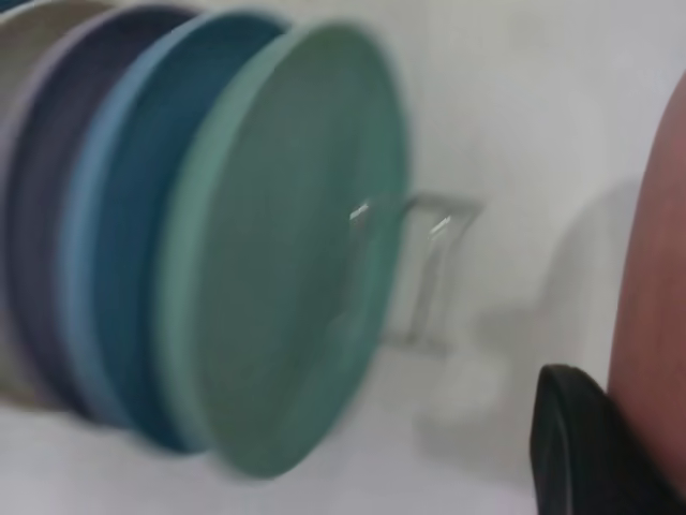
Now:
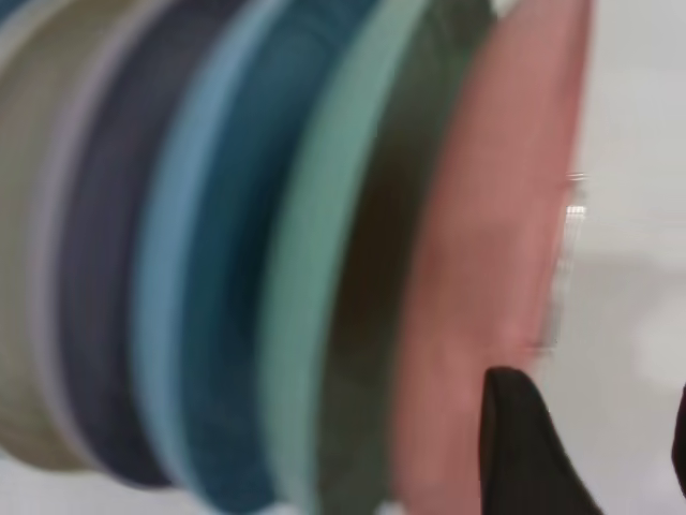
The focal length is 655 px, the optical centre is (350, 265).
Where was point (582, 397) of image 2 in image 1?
[474, 399]
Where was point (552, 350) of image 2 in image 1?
[452, 355]
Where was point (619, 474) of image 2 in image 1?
[499, 471]
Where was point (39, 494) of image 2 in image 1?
out of view
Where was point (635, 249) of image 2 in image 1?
[527, 271]
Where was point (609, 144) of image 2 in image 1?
[513, 179]
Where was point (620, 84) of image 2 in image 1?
[526, 128]
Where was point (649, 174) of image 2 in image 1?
[544, 207]
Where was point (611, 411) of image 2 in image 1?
[497, 413]
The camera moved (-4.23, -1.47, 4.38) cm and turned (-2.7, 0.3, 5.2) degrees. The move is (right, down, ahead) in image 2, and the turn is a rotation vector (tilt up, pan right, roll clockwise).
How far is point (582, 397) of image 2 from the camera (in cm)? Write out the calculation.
Match in image 1: (474, 399)
Lens distortion: small
With the camera's turn undone = (474, 399) rotated by (2.7, -0.3, -5.2) degrees = (480, 356)
Disparity in x = 480 − 582 = -102 px
Pixels from centre = 480 − 350 = 130 px
Depth = (focal length × move right − pixels from centre × move ahead) / disparity = (655 × (-4.23) − 130 × 4.38) / (-102) = (-2770.65 − 569.4) / (-102) = -3340.05 / (-102) = 32.7 cm
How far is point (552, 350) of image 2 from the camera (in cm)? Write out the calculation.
Match in image 1: (452, 355)
Lens distortion: small
With the camera's turn undone = (452, 355) rotated by (2.7, -0.3, -5.2) degrees = (454, 314)
Disparity in x = 454 − 552 = -98 px
Pixels from centre = 454 − 350 = 104 px
Depth = (focal length × move right − pixels from centre × move ahead) / disparity = (655 × (-4.23) − 104 × 4.38) / (-98) = (-2770.65 − 455.52) / (-98) = -3226.17 / (-98) = 32.9 cm
